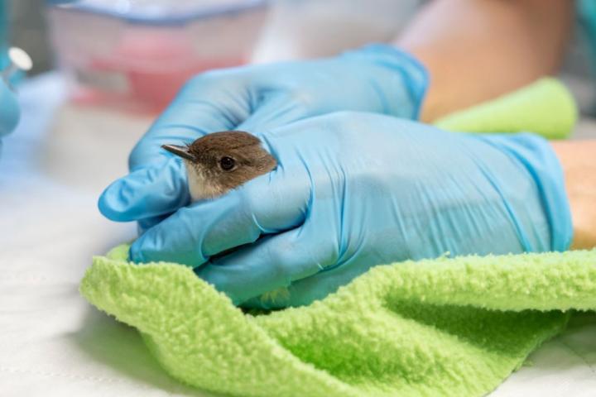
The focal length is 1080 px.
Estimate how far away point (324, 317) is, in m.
0.417
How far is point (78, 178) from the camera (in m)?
0.609
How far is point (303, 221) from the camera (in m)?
0.447
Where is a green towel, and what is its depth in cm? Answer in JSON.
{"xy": [353, 322], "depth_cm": 41.6}
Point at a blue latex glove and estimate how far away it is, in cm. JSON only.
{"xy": [365, 205], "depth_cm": 44.9}
